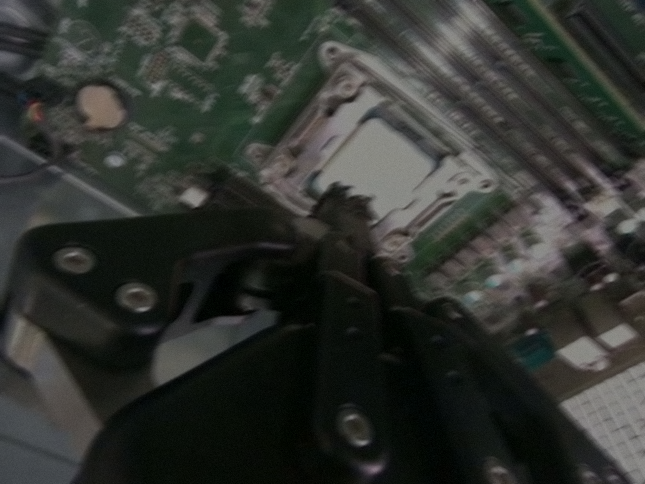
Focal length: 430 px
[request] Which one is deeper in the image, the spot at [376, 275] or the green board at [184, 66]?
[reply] The green board at [184, 66].
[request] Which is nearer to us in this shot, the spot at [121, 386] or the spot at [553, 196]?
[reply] The spot at [121, 386].
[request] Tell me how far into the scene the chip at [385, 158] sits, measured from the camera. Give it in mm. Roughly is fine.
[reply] 190 mm.
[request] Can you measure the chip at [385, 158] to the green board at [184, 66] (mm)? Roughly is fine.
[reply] 94 mm.
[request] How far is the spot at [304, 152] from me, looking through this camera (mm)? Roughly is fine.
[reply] 191 mm.
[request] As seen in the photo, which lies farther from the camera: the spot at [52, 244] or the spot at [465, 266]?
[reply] The spot at [465, 266].
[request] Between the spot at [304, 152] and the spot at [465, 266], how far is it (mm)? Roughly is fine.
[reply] 108 mm.
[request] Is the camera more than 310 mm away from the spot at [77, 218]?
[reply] No.
